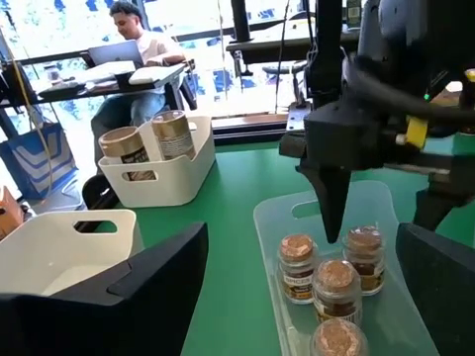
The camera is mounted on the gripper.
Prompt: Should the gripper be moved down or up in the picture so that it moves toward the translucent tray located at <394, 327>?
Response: Down

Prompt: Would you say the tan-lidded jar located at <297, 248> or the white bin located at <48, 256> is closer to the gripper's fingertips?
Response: The tan-lidded jar

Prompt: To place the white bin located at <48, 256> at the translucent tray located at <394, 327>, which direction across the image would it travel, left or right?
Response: Right

